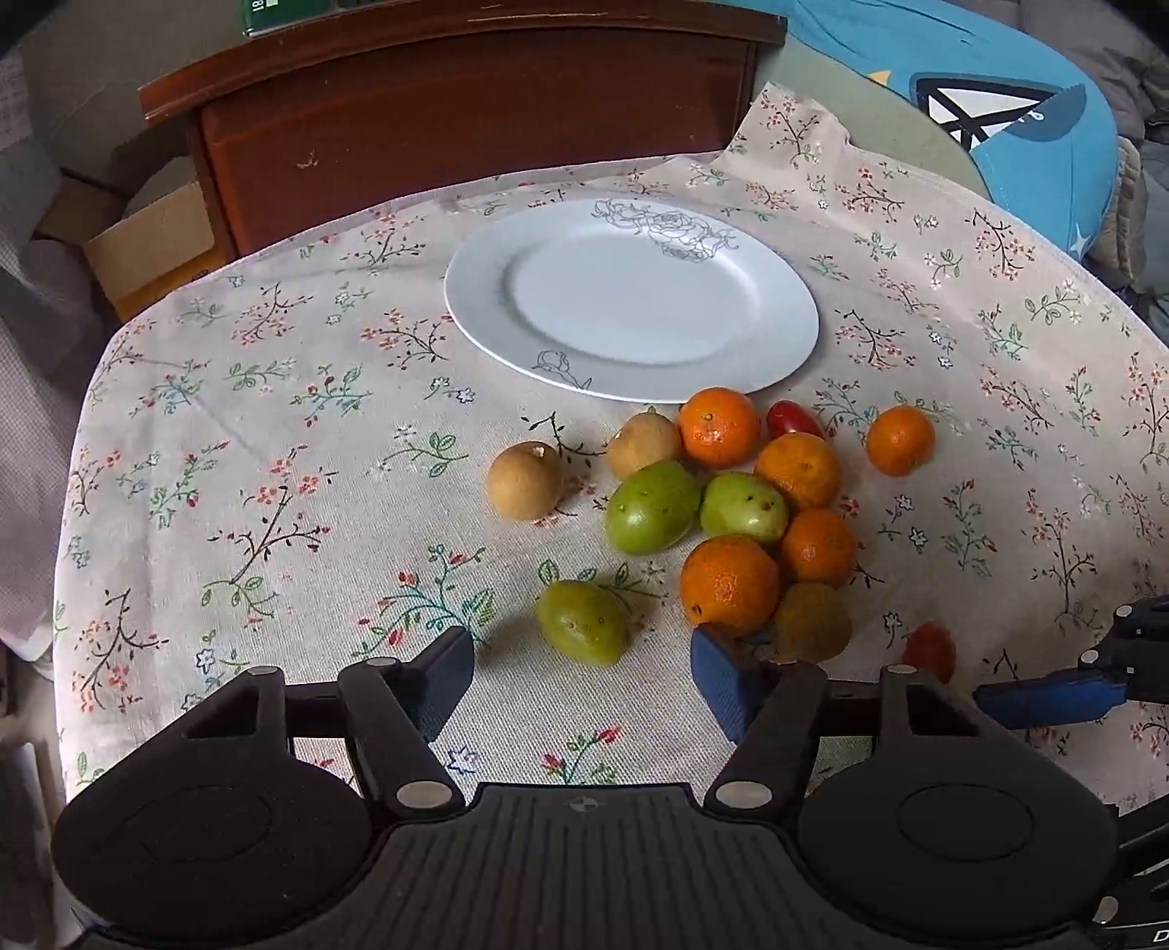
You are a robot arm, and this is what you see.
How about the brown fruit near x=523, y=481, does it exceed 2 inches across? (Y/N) N.
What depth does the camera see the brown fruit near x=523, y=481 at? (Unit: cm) About 18.5 centimetres.
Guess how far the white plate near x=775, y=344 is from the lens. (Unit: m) About 0.255 metres.
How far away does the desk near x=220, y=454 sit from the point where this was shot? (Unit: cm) About 21.4 centimetres.
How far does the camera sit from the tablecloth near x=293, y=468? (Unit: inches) About 8.3 inches.
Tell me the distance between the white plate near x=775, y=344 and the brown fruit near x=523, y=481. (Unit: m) About 0.154 metres.
